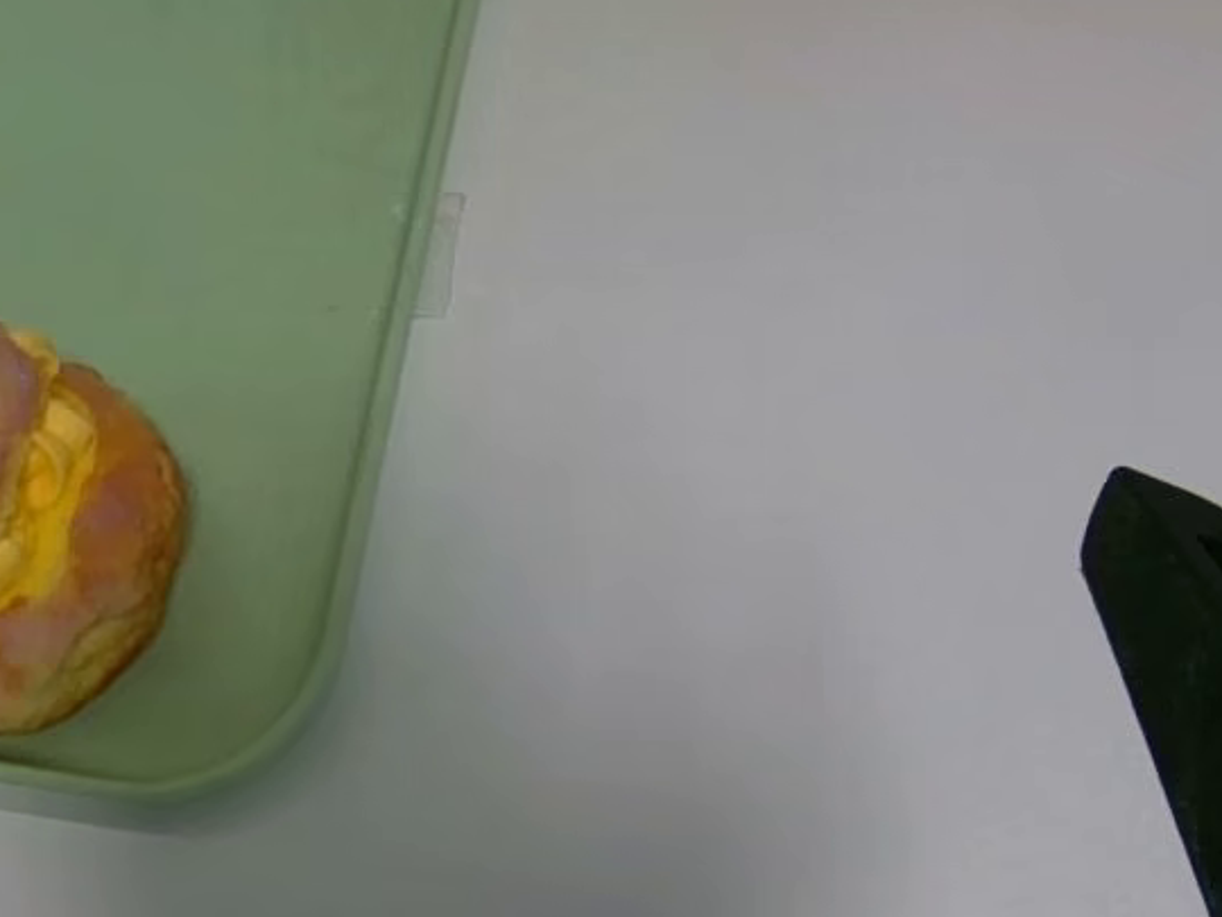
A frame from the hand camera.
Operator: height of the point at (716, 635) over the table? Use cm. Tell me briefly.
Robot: It's 0.0 centimetres up.
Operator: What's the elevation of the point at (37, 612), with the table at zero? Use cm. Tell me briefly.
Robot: It's 3.6 centimetres up.
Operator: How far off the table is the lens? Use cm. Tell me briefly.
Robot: It's 25.4 centimetres up.
